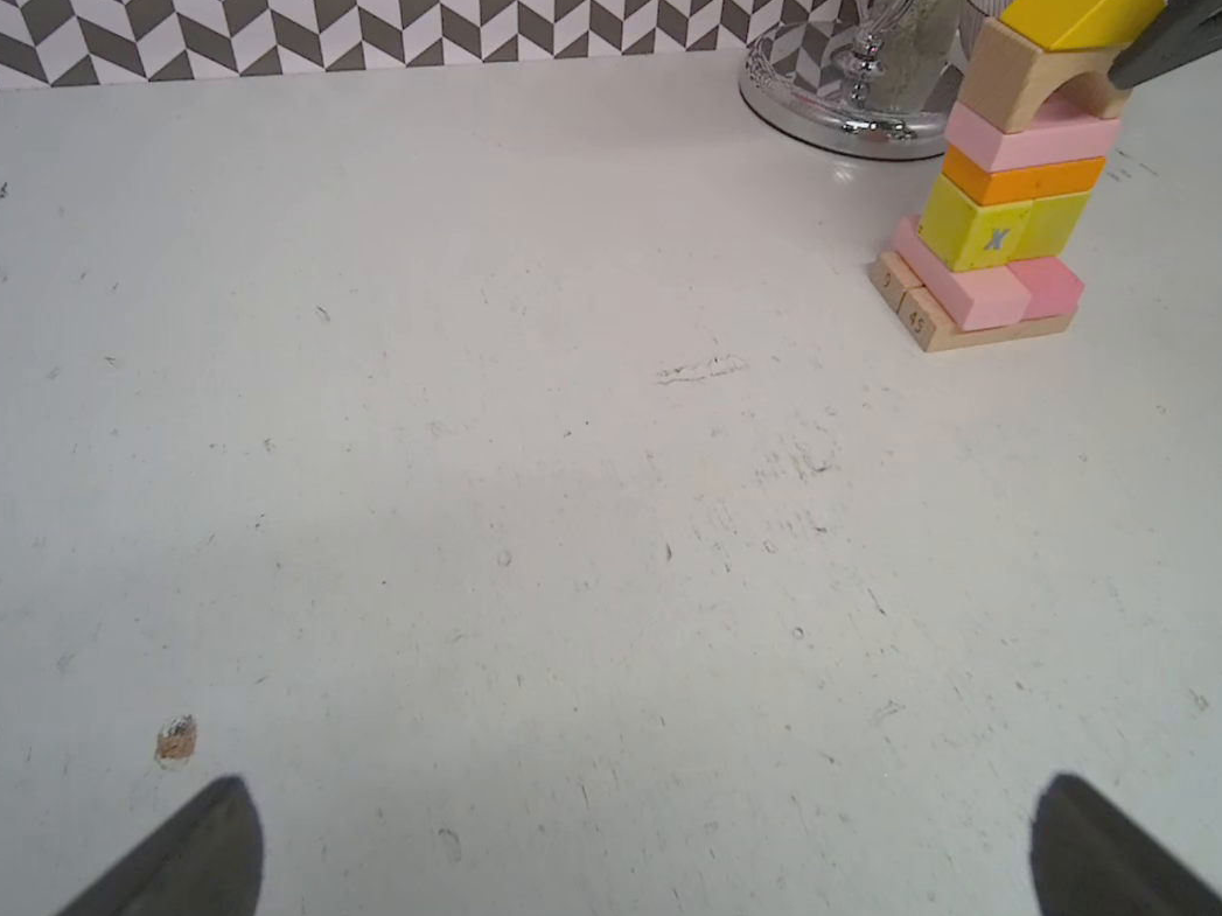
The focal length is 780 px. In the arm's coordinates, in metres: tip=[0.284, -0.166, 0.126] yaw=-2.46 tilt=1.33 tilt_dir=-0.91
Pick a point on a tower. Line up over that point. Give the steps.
Tower: at (1003, 212)
Spot straight below the gripper: below the picture
Offset right in the picture ≈ 0.160 m
Offset up in the picture ≈ 0.246 m
Picture right, in the arm's axes = (cos(yaw), sin(yaw)) = (cos(-2.46), sin(-2.46)) = (-0.777, -0.630)
Picture up, in the arm's axes = (-sin(yaw), cos(yaw)) = (0.630, -0.777)
Move = offset right · picture right + offset up · picture up = 0.160 · (-0.777, -0.630) + 0.246 · (0.630, -0.777) = (0.031, -0.292) m
Target = tip + move = (0.284, -0.166) + (0.031, -0.292) = (0.315, -0.458) m
Length of the move = √(0.031² + (-0.292)²) = 0.294 m
Lined up already (within 0.02 m)? 0.294 ≥ 0.02, so no
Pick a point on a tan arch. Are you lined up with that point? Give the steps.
Tan arch: at (1014, 72)
Spot straight below the gripper: below the picture
Offset right in the picture ≈ 0.144 m
Offset up in the picture ≈ 0.249 m
Picture right, in the arm's axes = (cos(yaw), sin(yaw)) = (cos(-2.46), sin(-2.46)) = (-0.777, -0.630)
Picture up, in the arm's axes = (-sin(yaw), cos(yaw)) = (0.630, -0.777)
Move = offset right · picture right + offset up · picture up = 0.144 · (-0.777, -0.630) + 0.249 · (0.630, -0.777) = (0.045, -0.284) m
Target = tip + move = (0.284, -0.166) + (0.045, -0.284) = (0.329, -0.450) m
Length of the move = √(0.045² + (-0.284)²) = 0.288 m
Lined up (within 0.02 m)? 0.288 ≥ 0.02, so no
